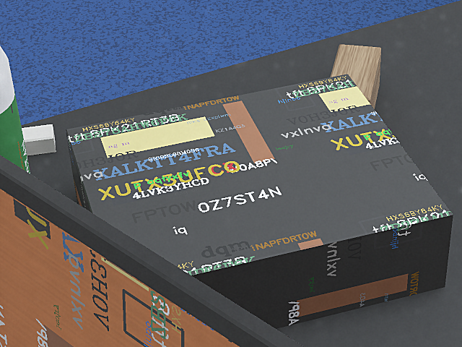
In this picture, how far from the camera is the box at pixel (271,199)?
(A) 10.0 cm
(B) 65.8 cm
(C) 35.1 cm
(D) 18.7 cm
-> (B) 65.8 cm
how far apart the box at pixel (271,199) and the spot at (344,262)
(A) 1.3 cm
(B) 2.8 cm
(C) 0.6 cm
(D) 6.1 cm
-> (D) 6.1 cm
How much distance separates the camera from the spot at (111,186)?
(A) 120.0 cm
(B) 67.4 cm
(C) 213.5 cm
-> (B) 67.4 cm
